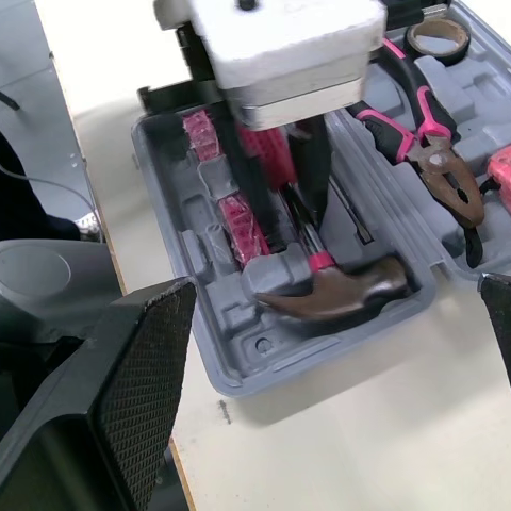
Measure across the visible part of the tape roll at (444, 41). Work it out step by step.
Real size ~ 4.4 cm
Edge pixels: (405, 34), (468, 46)
Size in the image = sqrt((468 - 405)**2 + (46 - 34)**2) = 64 px
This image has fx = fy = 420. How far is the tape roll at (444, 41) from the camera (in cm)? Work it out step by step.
Distance from the camera = focal length * real size / size in the image = 420 * 4.4 / 64 = 28.9 cm
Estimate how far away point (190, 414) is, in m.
0.21
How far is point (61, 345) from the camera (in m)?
0.35
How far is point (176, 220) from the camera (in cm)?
24.9
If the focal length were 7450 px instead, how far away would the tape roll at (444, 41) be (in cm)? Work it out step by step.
Distance from the camera = focal length * real size / size in the image = 7450 * 4.4 / 64 = 512.2 cm
